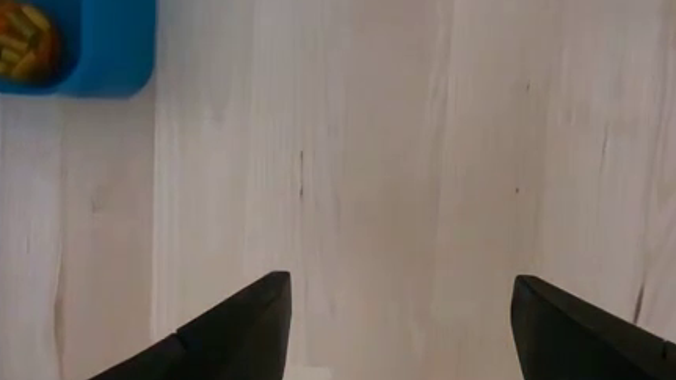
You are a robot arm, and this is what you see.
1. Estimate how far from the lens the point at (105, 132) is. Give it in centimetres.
26 centimetres
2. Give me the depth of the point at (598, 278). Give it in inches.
9 inches
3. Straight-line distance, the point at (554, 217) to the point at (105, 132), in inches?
9 inches
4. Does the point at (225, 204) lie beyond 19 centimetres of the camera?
yep
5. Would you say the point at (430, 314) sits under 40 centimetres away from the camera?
yep
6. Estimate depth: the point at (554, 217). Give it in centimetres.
24 centimetres
